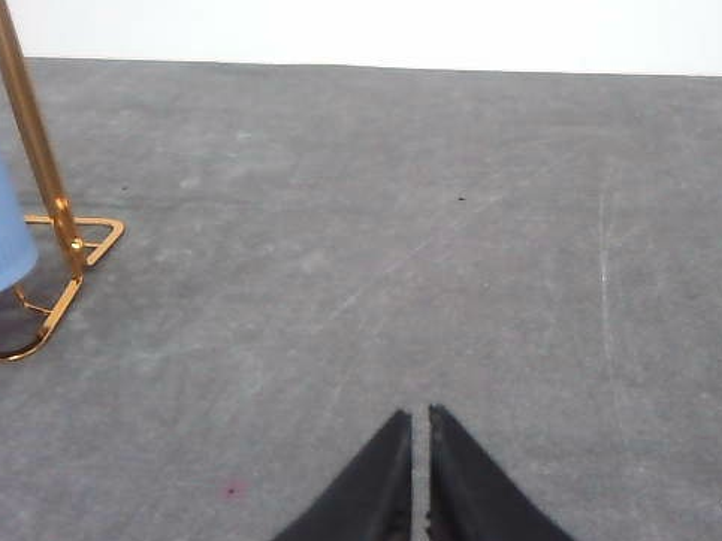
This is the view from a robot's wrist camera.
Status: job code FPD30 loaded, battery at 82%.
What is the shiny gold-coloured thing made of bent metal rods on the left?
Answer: It looks like a metal stand or rack, only partly in view.
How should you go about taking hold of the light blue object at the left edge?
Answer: Grip gently, avoiding the metal beside it.
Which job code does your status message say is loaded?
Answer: FPD30
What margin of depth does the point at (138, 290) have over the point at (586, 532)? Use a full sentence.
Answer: The extra depth of the point at (138, 290) over the point at (586, 532) is 0.133 m.
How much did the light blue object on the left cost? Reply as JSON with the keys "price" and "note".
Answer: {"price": null, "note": "I can't tell the price from the photo."}
